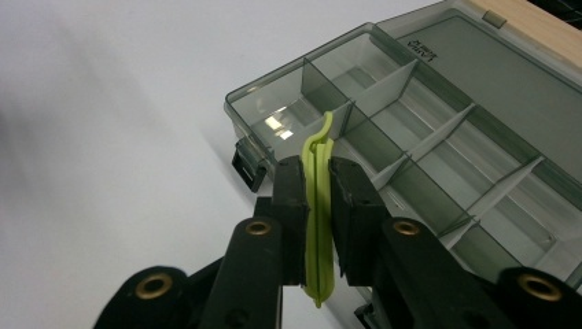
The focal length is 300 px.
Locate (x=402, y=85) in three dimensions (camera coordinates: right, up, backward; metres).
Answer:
(0.085, 0.059, -0.225)

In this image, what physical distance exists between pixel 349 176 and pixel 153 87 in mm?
215

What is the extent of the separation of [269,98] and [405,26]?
141 mm

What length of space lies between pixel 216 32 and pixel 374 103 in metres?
0.16

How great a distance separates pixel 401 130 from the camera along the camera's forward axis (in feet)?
0.75

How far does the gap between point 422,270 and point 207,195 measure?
16.6 cm

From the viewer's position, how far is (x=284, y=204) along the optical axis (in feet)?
0.24

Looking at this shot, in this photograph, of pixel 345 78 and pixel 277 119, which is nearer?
pixel 277 119

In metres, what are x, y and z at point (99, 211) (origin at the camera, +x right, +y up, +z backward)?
(-0.124, -0.031, -0.193)

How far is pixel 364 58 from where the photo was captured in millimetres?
251

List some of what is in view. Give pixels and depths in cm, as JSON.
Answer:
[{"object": "thin lime-green clip", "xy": [319, 204], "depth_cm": 9.0}]

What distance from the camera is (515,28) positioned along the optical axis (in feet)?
0.90

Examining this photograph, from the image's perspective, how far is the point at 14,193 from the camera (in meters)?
0.20

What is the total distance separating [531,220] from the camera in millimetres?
194

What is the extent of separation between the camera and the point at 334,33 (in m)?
0.28

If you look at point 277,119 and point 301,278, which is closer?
point 301,278

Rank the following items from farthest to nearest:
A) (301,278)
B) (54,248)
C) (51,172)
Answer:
(51,172) → (54,248) → (301,278)

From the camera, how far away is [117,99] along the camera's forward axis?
0.778 ft
